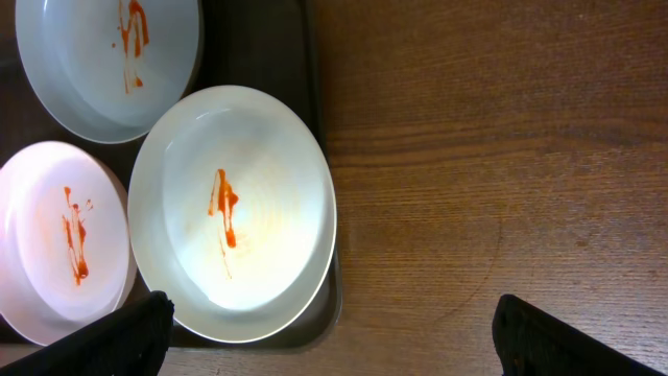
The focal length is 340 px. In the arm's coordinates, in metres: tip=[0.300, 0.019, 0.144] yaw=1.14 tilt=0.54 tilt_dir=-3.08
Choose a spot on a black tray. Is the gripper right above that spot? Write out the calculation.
Black tray: pixel (258, 55)
Spot straight below the gripper: (390, 243)
Offset right in the image ≈ -0.106 m
Offset up in the image ≈ 0.148 m
Image right, in the arm's axes = (cos(yaw), sin(yaw)) = (cos(1.14), sin(1.14)) = (0.418, 0.909)
Image up, in the arm's axes = (-sin(yaw), cos(yaw)) = (-0.909, 0.418)
Move = offset right · image right + offset up · image up = -0.106 · (0.418, 0.909) + 0.148 · (-0.909, 0.418) = (-0.179, -0.034) m
Goal = tip + move = (0.300, 0.019) + (-0.179, -0.034) = (0.121, -0.015) m
Length of the move = √((-0.179)² + (-0.034)²) = 0.182 m
Lined up (within 0.02 m)? 0.182 ≥ 0.02, so no
